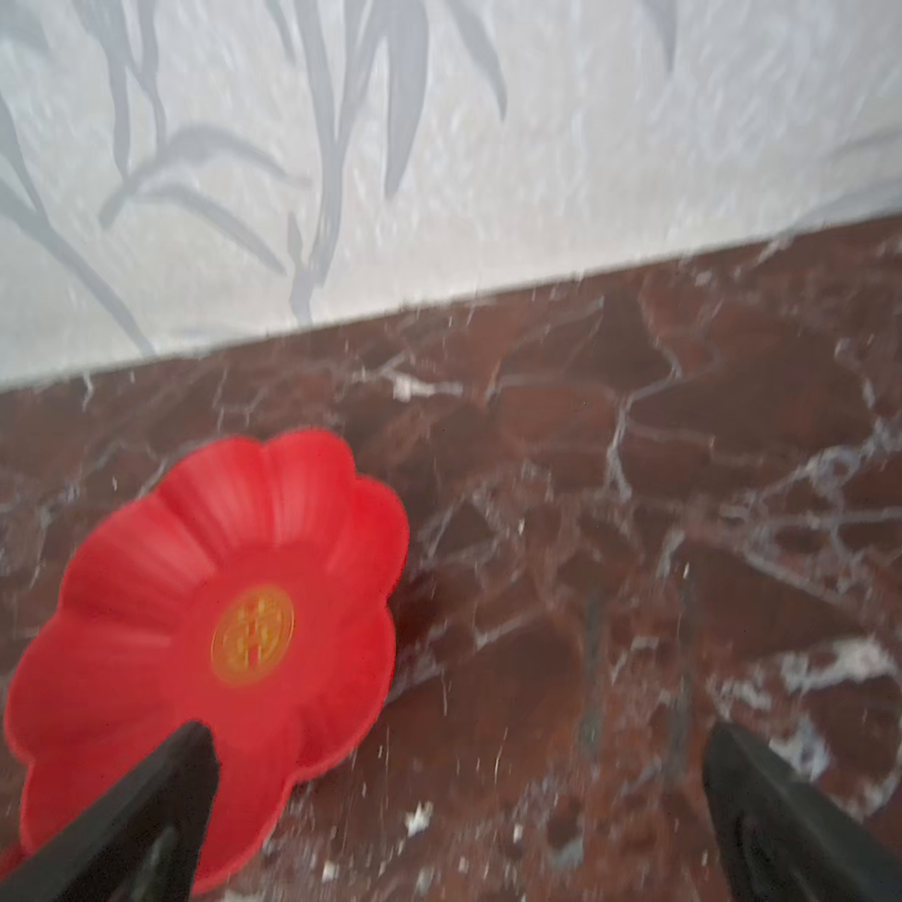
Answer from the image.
How far should the hand move laterally to line up with the fruit bowl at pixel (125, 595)? In cm, please. Digits only. Count right as positive. Answer: -22.6
depth from camera for the fruit bowl
In cm, please. Digits only. Answer: 35.5
